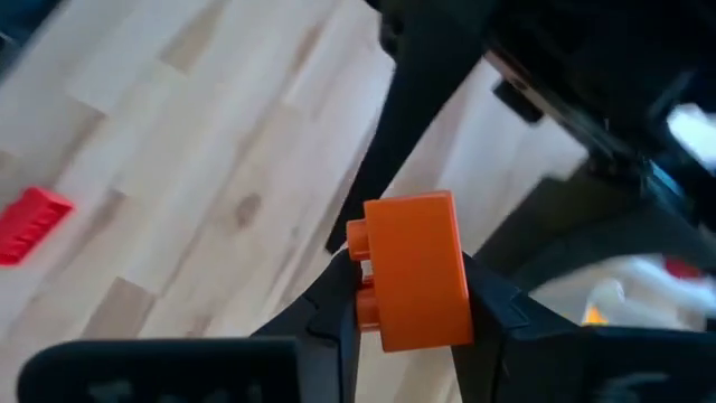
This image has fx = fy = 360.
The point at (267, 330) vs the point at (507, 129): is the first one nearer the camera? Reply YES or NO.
YES
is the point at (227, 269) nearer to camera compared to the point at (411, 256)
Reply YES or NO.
NO
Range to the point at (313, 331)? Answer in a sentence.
The distance between the lens and the point at (313, 331) is 60 mm.
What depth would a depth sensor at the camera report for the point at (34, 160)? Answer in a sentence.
The picture puts the point at (34, 160) at a depth of 313 mm.
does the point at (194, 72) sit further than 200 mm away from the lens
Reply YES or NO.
YES
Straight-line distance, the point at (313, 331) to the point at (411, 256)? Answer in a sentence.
Measured point to point, the point at (313, 331) and the point at (411, 256) are 29 mm apart.
